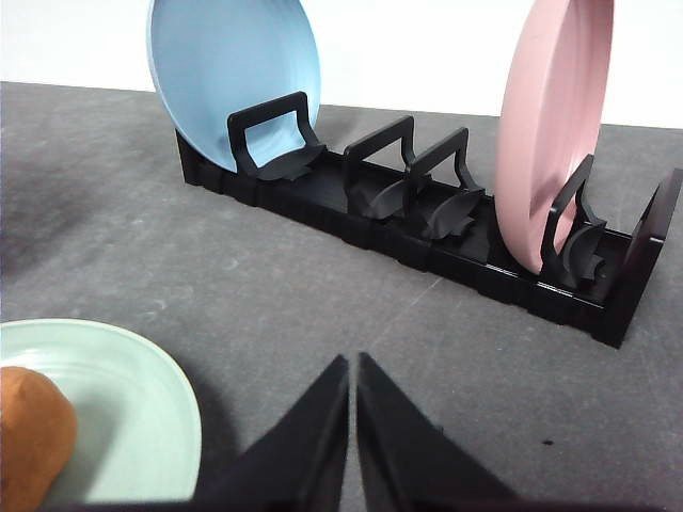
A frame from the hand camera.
**Depth order question: does the rack located at (426, 228) come after the potato located at (31, 435) going away from the camera? Reply YES or NO.**
YES

**Which is more close to camera, the spot at (505, 35) or the green plate located at (128, 395)?**
The green plate located at (128, 395) sits closer.

**Estimate how far from the lens the spot at (440, 378) is. No need to be exact.**
28 cm.

**Identify whichever of the spot at (570, 323) and the spot at (342, 222) lies farther from the camera.**
The spot at (342, 222) sits farther back.

